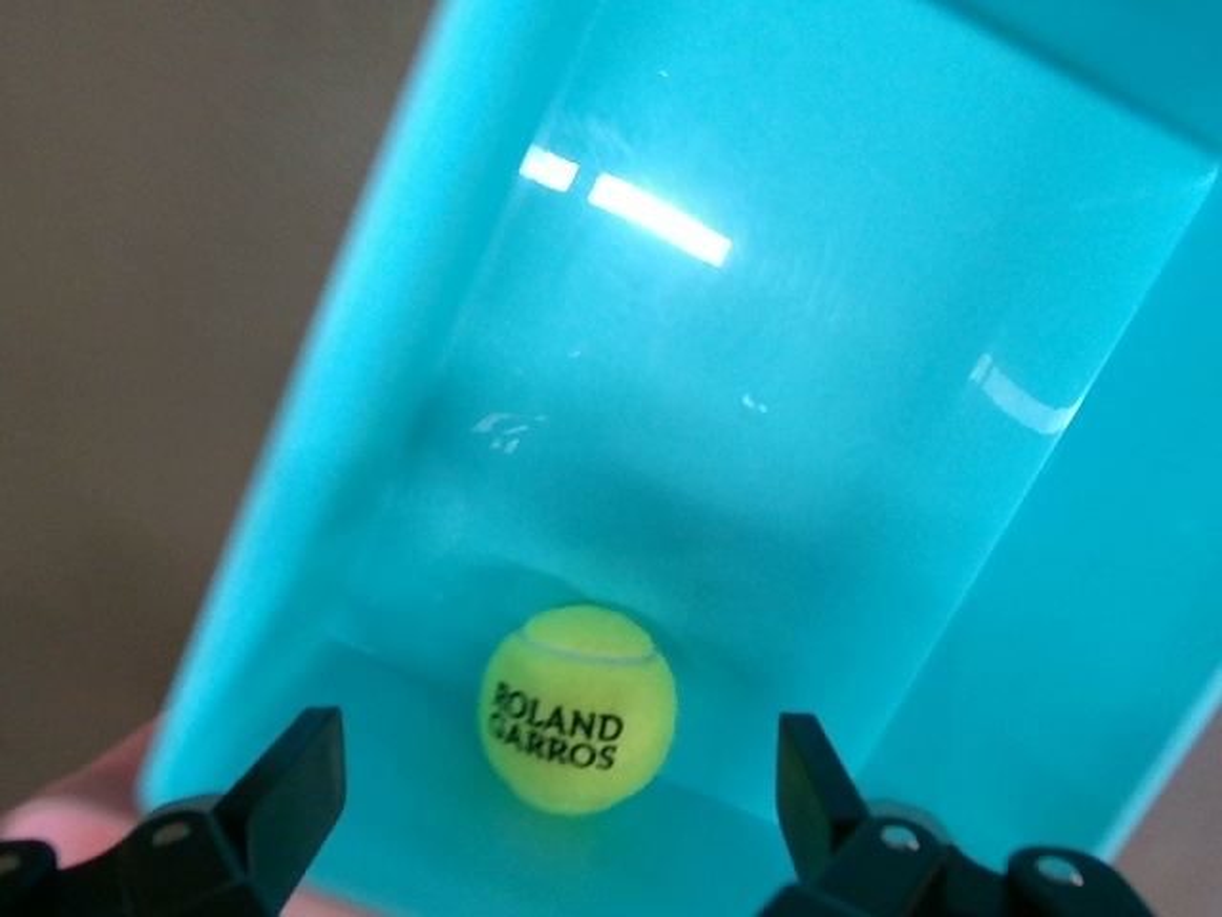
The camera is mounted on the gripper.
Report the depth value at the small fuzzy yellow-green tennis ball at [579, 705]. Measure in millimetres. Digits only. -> 232
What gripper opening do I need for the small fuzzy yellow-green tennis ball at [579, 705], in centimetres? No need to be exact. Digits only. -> 7
